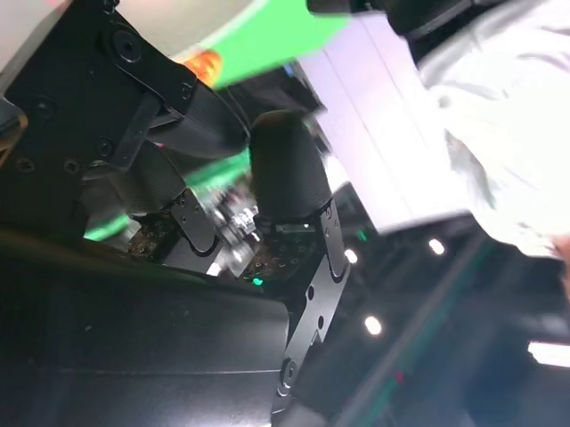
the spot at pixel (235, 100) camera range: 132.7 centimeters
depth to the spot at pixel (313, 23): 77.2 centimeters
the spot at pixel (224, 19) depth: 27.6 centimeters
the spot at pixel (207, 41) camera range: 27.6 centimeters
